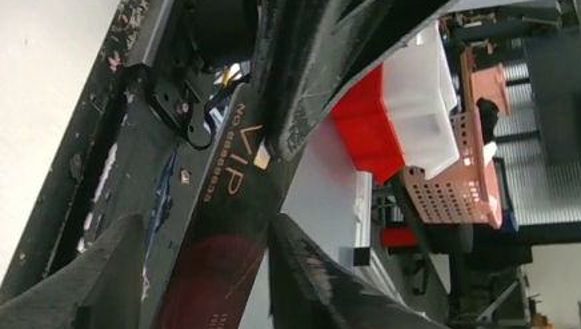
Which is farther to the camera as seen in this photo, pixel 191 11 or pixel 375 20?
pixel 191 11

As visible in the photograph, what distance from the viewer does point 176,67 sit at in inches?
17.99

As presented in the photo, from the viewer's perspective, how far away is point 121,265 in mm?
104

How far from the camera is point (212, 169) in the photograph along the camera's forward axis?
0.477 feet

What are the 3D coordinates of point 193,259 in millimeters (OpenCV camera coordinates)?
(-25, 24, 144)

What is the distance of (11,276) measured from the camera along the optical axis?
295 mm

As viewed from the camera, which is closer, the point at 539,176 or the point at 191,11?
the point at 191,11

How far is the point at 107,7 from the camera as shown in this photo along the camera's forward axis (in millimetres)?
401

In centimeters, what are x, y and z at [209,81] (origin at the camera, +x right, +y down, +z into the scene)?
(-7.3, -7.3, 50.4)

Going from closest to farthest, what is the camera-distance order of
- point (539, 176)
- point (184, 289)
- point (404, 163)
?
point (184, 289) → point (404, 163) → point (539, 176)

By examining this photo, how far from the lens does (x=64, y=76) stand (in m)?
0.350

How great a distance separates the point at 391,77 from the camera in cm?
83.1

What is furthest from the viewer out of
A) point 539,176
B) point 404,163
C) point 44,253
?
point 539,176

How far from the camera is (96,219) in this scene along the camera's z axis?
36.0 centimetres

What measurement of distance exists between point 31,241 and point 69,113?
8.7 cm

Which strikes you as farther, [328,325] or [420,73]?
[420,73]

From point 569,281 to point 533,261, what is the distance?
245 mm

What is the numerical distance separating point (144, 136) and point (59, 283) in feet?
1.121

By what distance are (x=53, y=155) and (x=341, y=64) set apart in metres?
0.236

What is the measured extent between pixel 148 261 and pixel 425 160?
0.564 m

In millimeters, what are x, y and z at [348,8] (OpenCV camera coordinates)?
(14, -40, 149)

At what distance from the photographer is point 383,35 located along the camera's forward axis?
17.1cm

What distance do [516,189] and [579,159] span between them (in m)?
0.418
